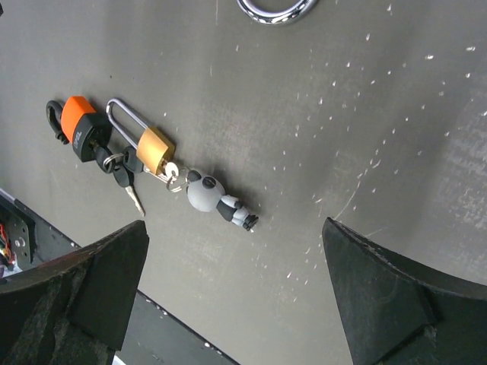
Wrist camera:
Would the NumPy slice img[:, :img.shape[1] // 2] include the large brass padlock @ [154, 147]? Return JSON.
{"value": "yes"}

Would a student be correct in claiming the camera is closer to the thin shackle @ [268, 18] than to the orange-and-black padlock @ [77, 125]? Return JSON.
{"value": "yes"}

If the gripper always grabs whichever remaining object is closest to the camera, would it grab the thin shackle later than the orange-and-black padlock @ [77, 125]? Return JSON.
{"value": "no"}

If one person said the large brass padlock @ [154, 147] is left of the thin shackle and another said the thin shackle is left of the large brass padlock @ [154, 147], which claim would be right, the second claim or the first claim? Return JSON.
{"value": "the first claim"}

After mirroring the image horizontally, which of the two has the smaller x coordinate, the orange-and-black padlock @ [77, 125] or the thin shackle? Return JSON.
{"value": "the thin shackle"}

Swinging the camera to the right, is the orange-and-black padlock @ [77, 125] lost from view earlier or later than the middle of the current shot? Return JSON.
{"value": "earlier"}

